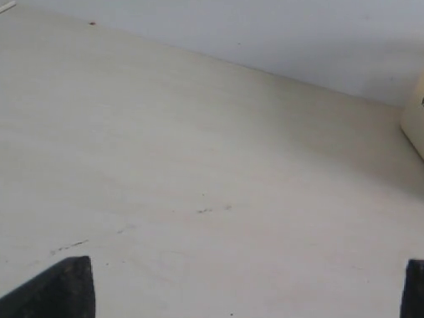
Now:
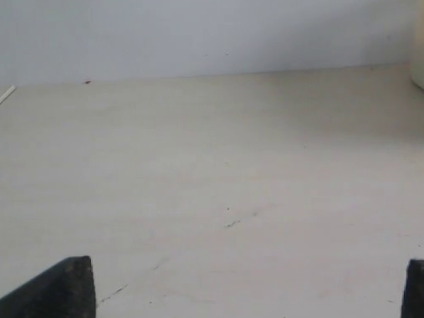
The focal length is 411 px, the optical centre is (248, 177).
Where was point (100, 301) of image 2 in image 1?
[58, 249]
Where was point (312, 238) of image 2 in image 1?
[275, 247]
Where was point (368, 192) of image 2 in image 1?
[336, 219]
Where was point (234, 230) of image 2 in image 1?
[204, 218]
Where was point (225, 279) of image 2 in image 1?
[185, 262]
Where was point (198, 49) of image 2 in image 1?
[213, 29]
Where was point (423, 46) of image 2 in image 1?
[421, 99]
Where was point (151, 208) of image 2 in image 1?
[129, 172]
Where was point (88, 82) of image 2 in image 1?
[93, 23]
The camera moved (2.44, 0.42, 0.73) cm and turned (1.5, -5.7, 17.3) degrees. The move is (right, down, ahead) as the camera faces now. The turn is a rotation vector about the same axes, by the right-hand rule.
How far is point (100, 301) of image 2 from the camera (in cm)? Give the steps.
Same point in image 1: (58, 249)
Lens distortion: small
Without the rotation = (58, 249) rotated by (-1.5, 5.7, -17.3) degrees = (134, 303)
Disparity in x = 134 - 100 = 34 px
Pixels from centre = 134 - 248 = -114 px
Depth = (focal length * move right - pixels from centre * move ahead) / disparity = (411 * 2.44 - (-114) * 0.73) / 34 = (1002.84 - (-83.22)) / 34 = 1086.06 / 34 = 31.9 cm
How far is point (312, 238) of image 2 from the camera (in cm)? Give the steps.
Same point in image 1: (275, 247)
Lens distortion: small
Without the rotation = (275, 247) rotated by (-1.5, 5.7, -17.3) degrees = (338, 241)
Disparity in x = 338 - 312 = 26 px
Pixels from centre = 338 - 248 = 90 px
Depth = (focal length * move right - pixels from centre * move ahead) / disparity = (411 * 2.44 - 90 * 0.73) / 26 = (1002.84 - 65.7) / 26 = 937.14 / 26 = 36.0 cm
